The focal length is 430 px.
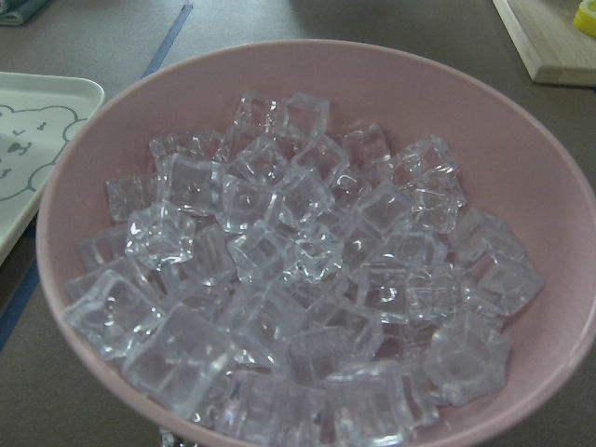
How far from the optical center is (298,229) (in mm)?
195

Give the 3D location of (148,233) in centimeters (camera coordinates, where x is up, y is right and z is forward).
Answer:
(-0.3, -5.6, 16.1)

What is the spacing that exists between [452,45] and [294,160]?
295mm

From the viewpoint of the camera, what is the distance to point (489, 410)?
0.123 metres

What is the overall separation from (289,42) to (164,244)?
12.9cm

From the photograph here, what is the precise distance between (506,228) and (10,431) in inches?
9.38

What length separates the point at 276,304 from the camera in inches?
6.25

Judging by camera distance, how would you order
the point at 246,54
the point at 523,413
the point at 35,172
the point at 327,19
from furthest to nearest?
the point at 327,19
the point at 35,172
the point at 246,54
the point at 523,413

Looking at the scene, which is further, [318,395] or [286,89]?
[286,89]

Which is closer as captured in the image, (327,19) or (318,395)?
(318,395)

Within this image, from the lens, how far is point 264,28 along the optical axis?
0.441 m

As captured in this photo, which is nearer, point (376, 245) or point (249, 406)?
point (249, 406)

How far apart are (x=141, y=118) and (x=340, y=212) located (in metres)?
0.103

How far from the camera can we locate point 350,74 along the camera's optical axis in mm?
233

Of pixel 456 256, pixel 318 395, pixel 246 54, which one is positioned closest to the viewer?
pixel 318 395

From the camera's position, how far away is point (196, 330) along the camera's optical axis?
0.430ft

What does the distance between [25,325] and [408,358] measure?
0.191 m

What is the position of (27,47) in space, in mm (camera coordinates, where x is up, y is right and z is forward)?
(168, -254, 404)

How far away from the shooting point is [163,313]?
13.3 centimetres

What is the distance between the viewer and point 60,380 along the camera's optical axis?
0.205 meters

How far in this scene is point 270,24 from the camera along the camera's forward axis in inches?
17.55

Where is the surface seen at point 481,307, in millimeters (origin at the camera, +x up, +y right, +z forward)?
(-33, 74, 174)

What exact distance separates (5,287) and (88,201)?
0.366 feet
